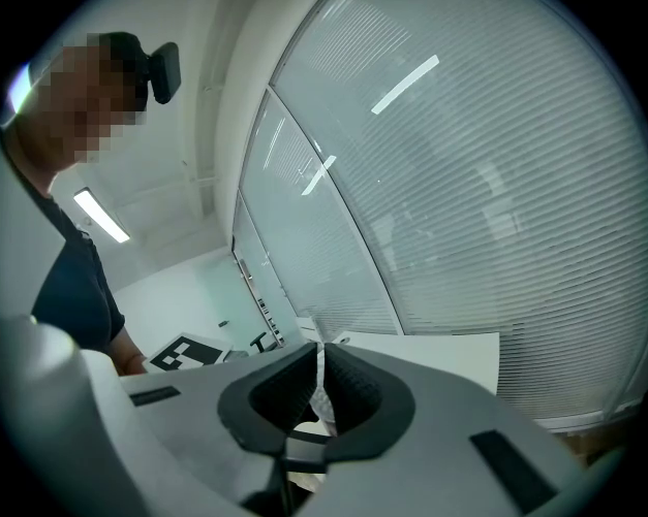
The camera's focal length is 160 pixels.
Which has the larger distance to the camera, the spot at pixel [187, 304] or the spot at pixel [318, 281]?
the spot at pixel [187, 304]
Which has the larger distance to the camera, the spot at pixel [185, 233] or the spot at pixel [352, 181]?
the spot at pixel [185, 233]
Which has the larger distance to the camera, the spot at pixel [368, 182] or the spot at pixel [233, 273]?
the spot at pixel [233, 273]
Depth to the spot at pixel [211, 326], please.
242 cm
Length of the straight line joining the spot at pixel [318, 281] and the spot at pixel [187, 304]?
300 cm
